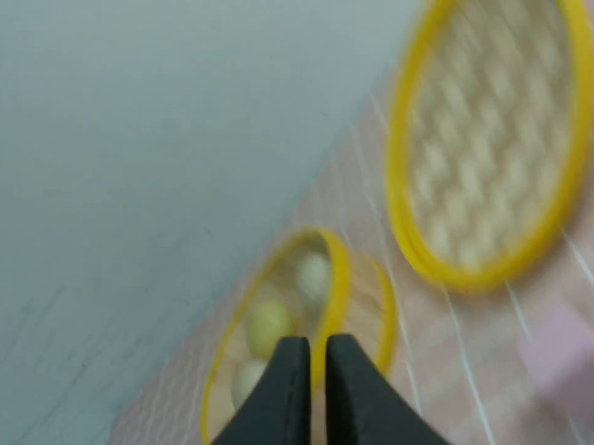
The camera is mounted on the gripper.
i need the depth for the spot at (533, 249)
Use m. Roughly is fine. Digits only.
0.36

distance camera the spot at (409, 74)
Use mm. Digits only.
514

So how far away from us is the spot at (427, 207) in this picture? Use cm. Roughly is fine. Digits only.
49

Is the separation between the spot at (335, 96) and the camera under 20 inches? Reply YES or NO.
NO

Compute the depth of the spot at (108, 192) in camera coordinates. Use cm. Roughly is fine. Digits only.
76

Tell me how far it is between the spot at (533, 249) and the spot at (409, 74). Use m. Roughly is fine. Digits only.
0.22

